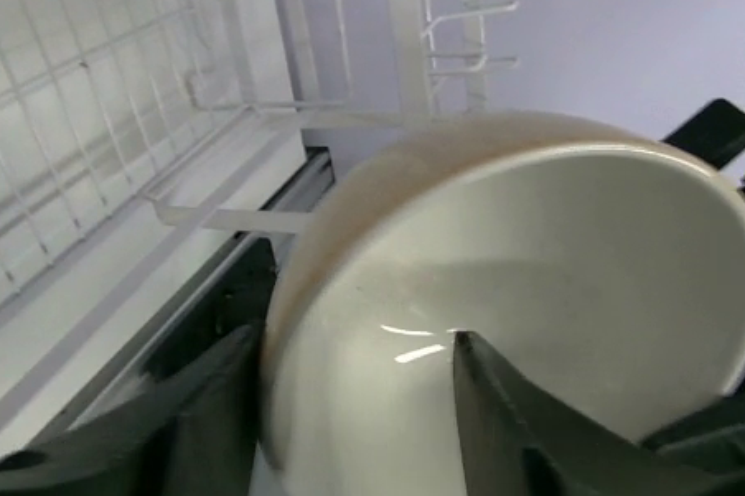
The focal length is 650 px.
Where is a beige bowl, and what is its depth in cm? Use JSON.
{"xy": [576, 241], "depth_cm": 15.5}
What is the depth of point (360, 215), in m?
0.115
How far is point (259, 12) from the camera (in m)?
0.637
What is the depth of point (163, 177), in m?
0.430
